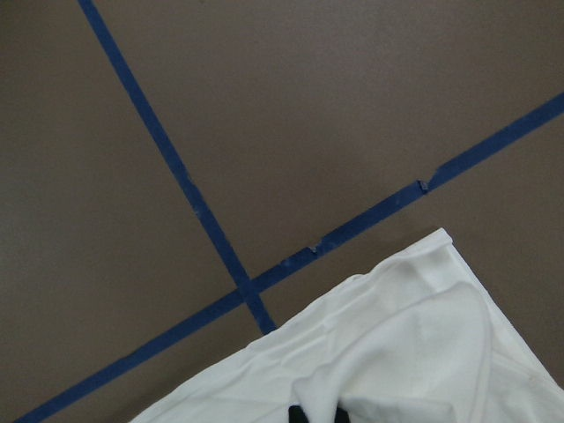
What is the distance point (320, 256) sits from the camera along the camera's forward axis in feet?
0.821

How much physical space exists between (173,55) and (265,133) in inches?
3.48

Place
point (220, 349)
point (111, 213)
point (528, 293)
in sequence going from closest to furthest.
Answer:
point (528, 293) → point (220, 349) → point (111, 213)

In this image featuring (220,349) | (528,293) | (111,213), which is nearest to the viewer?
(528,293)

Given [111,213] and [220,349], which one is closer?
[220,349]

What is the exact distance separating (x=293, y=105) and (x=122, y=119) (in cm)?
12.3

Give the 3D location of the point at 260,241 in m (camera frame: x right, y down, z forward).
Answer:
(-0.014, 0.020, 0.259)

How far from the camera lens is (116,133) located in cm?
28.7

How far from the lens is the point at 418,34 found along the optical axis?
24.7cm

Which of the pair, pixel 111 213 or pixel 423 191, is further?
pixel 111 213

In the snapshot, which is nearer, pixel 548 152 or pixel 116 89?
pixel 548 152

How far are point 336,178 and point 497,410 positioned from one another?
0.506ft

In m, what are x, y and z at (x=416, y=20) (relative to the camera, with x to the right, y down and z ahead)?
(0.081, -0.115, 0.247)

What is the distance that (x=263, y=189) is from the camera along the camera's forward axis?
26.1 centimetres

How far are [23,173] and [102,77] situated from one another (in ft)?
0.305

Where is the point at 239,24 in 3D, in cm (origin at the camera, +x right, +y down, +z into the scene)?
(-2.9, -12.4, 27.1)

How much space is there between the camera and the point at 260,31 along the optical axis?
0.878 feet

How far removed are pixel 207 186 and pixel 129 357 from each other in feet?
0.412

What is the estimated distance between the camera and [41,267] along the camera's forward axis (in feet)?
0.957

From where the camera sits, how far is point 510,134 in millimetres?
233

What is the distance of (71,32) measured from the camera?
0.989ft

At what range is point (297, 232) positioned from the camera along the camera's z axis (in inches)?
10.01

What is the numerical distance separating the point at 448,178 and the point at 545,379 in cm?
11.8
